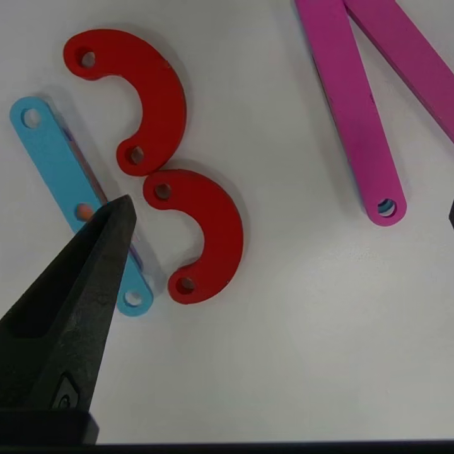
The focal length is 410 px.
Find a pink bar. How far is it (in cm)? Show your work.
Pixel: (382, 19)
Endpoints: (415, 95), (448, 68)
Span in the image = sqrt((448 - 415)**2 + (95 - 68)**2) = 43 px
Physical span ~ 2.0 cm
Depth = focal length * physical span / span in the image = 410 * 2.0 / 43 = 19.1 cm
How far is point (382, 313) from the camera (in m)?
0.222
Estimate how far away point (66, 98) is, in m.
0.202
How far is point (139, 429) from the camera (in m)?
0.238
